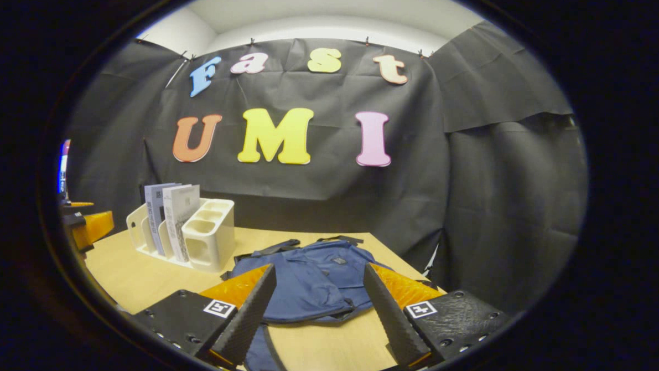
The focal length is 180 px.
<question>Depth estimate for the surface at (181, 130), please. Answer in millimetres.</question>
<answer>760 millimetres.</answer>
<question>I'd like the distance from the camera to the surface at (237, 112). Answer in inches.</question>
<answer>31.5 inches.</answer>
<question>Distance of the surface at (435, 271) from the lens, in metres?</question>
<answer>0.756 metres.</answer>
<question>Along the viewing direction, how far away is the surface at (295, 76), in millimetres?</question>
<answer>821 millimetres.</answer>
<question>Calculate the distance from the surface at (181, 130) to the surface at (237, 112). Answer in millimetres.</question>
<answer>398 millimetres.</answer>
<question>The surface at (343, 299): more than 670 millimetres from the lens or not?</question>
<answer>No.</answer>
